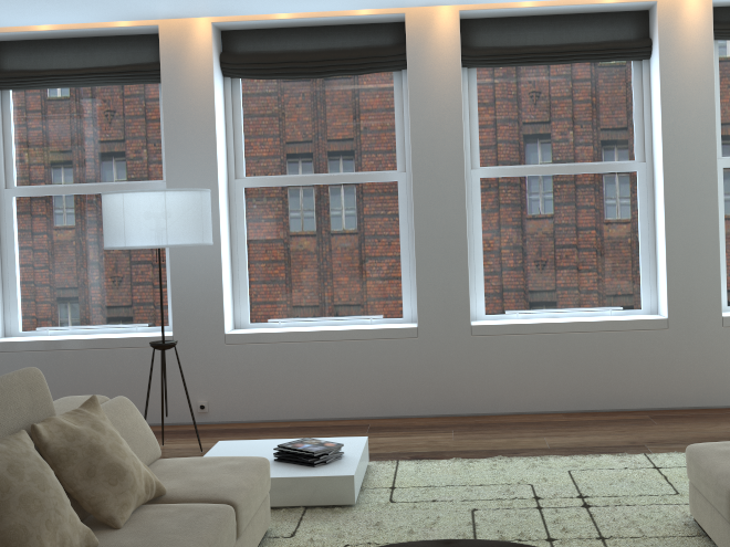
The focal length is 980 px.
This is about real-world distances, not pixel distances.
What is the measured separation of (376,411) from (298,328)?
34.4 inches

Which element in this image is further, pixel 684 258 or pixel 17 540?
pixel 684 258

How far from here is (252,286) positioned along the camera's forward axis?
772 cm

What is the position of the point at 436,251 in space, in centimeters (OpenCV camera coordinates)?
(53, -16, 725)

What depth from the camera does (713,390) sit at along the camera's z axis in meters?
7.14

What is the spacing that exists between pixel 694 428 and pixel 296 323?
3047 millimetres

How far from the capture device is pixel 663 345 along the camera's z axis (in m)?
7.15

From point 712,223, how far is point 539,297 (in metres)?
1.40

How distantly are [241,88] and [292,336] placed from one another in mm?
1985

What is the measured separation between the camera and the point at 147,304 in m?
7.79

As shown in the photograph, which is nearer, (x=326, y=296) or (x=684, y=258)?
(x=684, y=258)

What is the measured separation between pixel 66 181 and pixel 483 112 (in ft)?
10.9

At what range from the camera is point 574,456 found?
5.83 m

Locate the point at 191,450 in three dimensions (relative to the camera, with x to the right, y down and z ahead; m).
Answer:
(-1.15, 1.17, 6.60)

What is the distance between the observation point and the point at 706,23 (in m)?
7.00

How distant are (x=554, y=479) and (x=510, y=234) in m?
2.59

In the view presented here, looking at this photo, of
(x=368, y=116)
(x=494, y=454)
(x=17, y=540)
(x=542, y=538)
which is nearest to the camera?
(x=17, y=540)

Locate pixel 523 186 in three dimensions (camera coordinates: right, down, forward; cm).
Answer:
(122, -67, 750)

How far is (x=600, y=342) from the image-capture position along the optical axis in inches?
283

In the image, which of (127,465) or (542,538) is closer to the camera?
(127,465)

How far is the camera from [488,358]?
7263mm

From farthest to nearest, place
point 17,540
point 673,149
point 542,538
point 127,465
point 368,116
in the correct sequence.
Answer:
point 368,116 > point 673,149 > point 542,538 > point 127,465 > point 17,540

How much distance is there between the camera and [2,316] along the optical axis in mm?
7868
